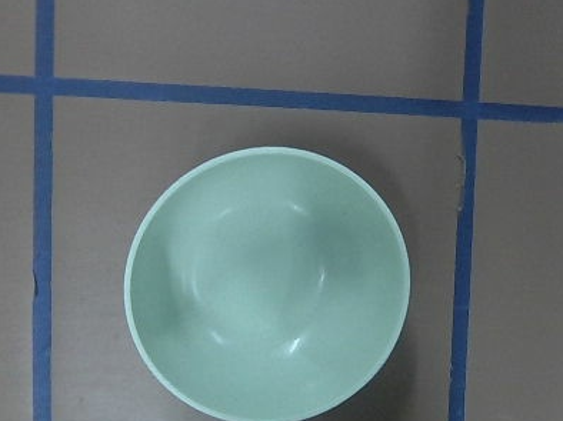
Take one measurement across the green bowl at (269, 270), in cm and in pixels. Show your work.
Actual span ~ 14.7 cm
Edges: (125, 285), (409, 285)
Span in the image = 409 - 125 = 284 px
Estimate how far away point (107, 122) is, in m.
0.39
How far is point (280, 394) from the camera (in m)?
0.36
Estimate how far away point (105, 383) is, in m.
0.40
